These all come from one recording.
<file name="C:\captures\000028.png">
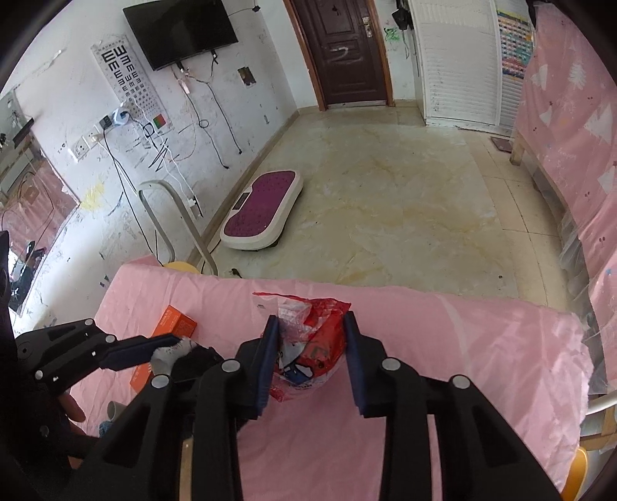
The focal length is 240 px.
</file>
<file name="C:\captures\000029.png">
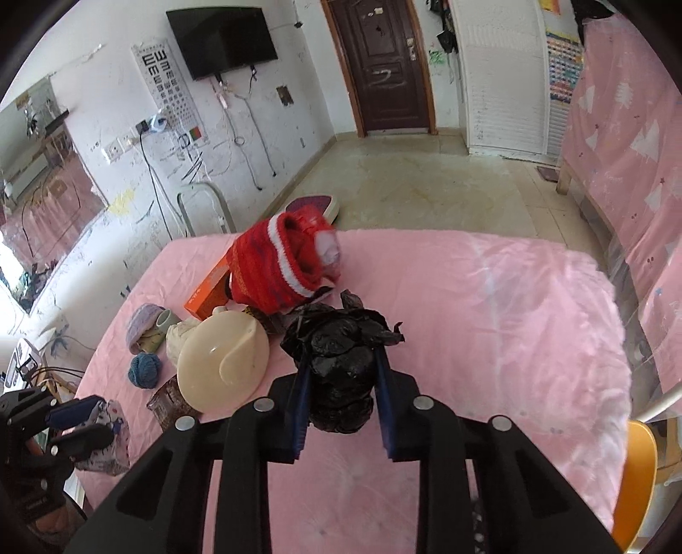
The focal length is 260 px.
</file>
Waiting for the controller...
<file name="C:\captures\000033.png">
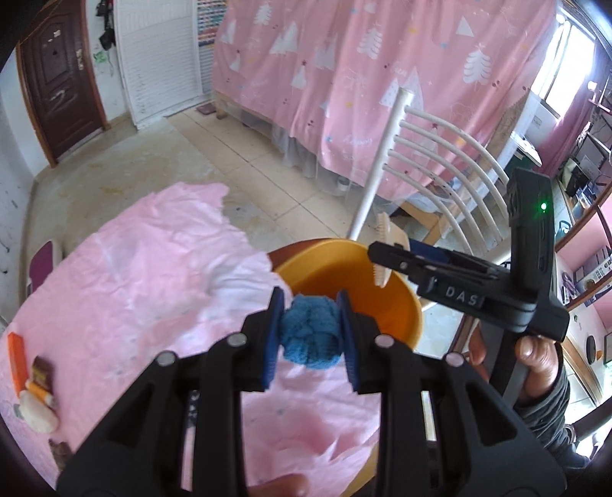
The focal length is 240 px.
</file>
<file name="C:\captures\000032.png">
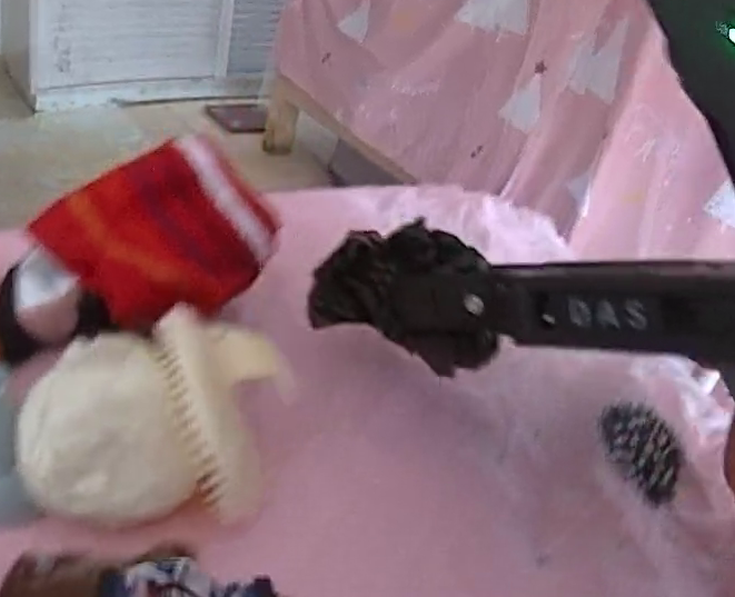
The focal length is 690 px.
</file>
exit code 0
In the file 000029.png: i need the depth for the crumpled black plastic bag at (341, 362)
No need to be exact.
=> Approx. 10cm.
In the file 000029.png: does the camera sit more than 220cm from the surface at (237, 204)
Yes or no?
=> No.
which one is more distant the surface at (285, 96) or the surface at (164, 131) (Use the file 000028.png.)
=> The surface at (285, 96).
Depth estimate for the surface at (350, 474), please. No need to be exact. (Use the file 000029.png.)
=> Approx. 12cm.
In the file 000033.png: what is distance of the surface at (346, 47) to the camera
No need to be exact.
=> Approx. 82cm.
